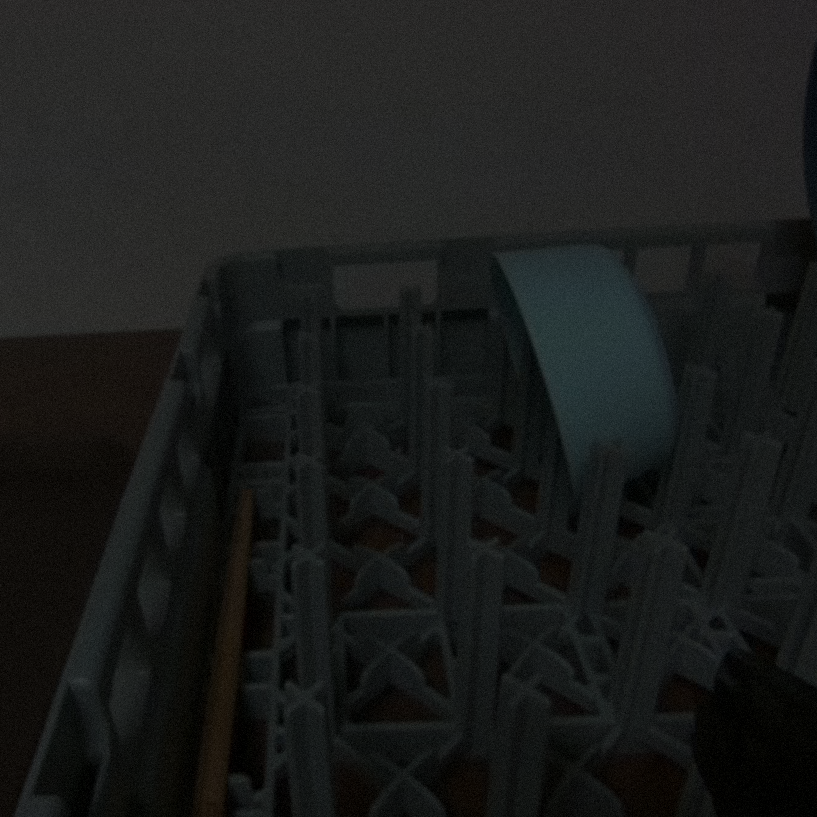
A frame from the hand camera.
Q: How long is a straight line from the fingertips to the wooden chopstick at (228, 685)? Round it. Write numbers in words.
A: eight inches
